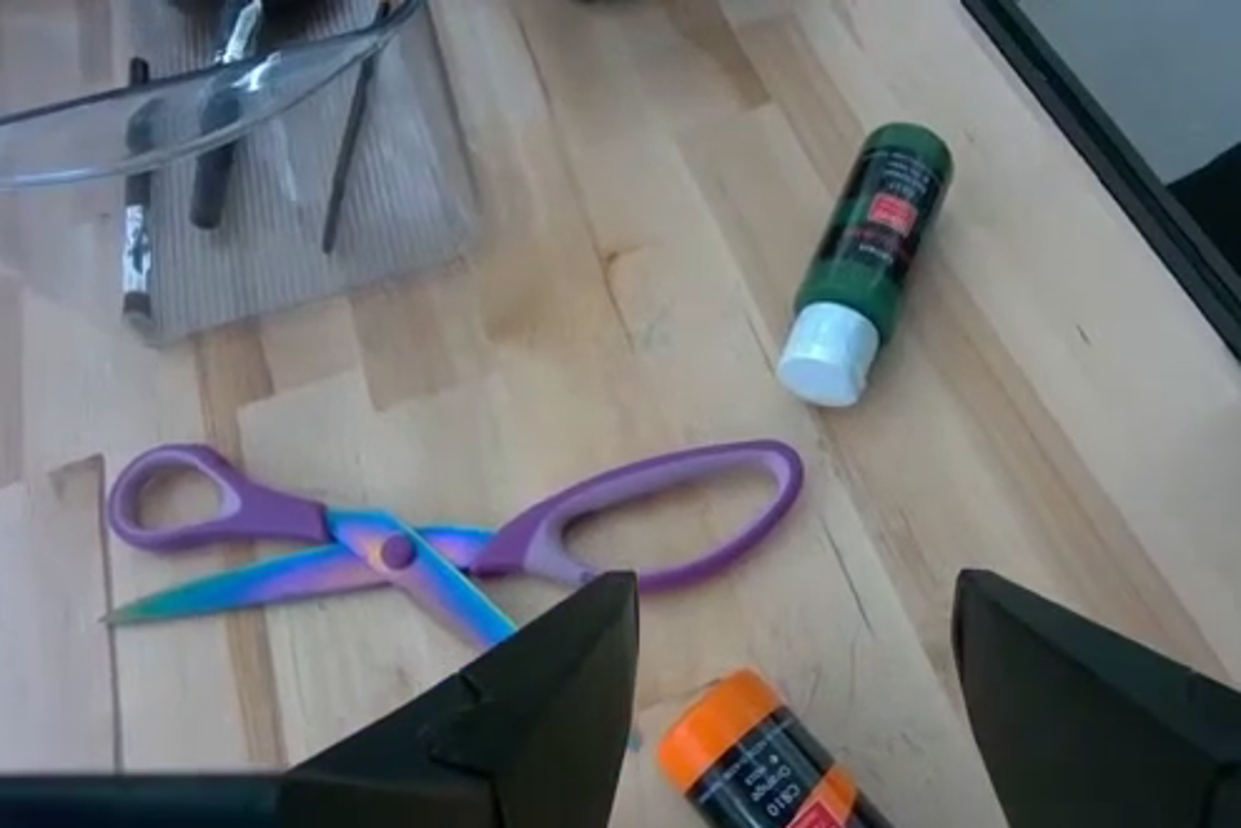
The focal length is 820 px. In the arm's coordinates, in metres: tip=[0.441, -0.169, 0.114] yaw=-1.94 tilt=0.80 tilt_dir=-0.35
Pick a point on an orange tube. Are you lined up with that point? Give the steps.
Orange tube: pixel (783, 801)
Going straight down, the gripper lands at: (778, 711)
Offset right in the picture: about 0.000 m
Offset up in the picture: about -0.020 m
Picture right, in the arm's axes = (cos(yaw), sin(yaw)) = (cos(-1.94), sin(-1.94)) = (-0.361, -0.933)
Picture up, in the arm's axes = (-sin(yaw), cos(yaw)) = (0.933, -0.361)
Move = offset right * picture right + offset up * picture up = 0.000 * (-0.361, -0.933) + (-0.020) * (0.933, -0.361) = (-0.019, 0.007) m
Goal = tip + move = (0.441, -0.169) + (-0.019, 0.007) = (0.422, -0.162) m
Length of the move = sqrt((-0.019)^2 + 0.007^2) = 0.02025 m
Lined up (within 0.02 m)? 0.02025 >= 0.02, so no
